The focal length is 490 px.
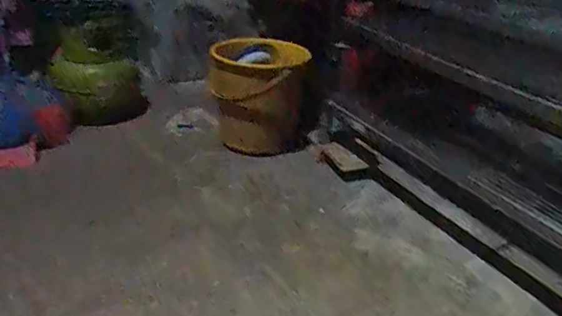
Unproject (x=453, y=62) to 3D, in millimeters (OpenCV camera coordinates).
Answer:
(418, -233, 1194)

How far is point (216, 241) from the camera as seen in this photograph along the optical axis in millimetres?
1118

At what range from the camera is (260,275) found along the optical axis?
861 mm

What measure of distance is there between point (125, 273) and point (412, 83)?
0.839 m

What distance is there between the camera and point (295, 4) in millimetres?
1176

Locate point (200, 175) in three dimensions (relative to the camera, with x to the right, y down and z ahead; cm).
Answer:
(-20.5, 4.4, 124.4)

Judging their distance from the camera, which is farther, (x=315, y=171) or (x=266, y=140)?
(x=266, y=140)

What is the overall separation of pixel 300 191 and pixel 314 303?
0.340 metres

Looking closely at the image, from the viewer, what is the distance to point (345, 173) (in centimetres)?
124.3

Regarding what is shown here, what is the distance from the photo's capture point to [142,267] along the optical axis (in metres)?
1.064

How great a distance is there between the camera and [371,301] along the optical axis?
87.9 cm

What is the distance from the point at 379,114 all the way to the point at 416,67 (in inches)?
6.04

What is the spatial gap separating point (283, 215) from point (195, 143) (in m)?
0.323

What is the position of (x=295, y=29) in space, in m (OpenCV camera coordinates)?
(0.037, -0.328, 1.253)

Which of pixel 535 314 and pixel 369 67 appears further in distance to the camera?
pixel 369 67

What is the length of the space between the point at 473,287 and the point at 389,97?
57.6 cm

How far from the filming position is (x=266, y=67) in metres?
1.179

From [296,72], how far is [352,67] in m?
0.162

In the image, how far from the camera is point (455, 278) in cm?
92.8

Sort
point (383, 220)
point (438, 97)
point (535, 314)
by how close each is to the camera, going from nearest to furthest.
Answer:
1. point (535, 314)
2. point (383, 220)
3. point (438, 97)

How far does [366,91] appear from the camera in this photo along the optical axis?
132.0 cm

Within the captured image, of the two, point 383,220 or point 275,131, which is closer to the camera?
point 383,220

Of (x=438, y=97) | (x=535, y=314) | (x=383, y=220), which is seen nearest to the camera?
(x=535, y=314)
